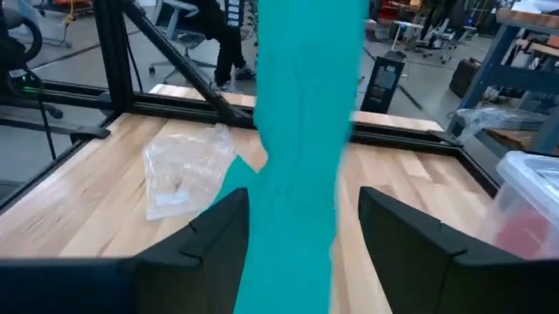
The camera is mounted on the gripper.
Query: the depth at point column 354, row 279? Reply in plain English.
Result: Point column 354, row 279 appears at a camera distance of 32.6 cm.
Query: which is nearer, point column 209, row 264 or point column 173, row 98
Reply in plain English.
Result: Looking at point column 209, row 264 and point column 173, row 98, what sits nearer the lens is point column 209, row 264.
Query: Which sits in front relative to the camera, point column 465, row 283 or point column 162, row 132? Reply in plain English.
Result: Between point column 465, row 283 and point column 162, row 132, the one closer to the camera is point column 465, row 283.
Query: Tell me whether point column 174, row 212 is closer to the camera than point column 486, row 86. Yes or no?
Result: Yes
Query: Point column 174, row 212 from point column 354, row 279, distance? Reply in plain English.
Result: Point column 174, row 212 and point column 354, row 279 are 24.3 cm apart.
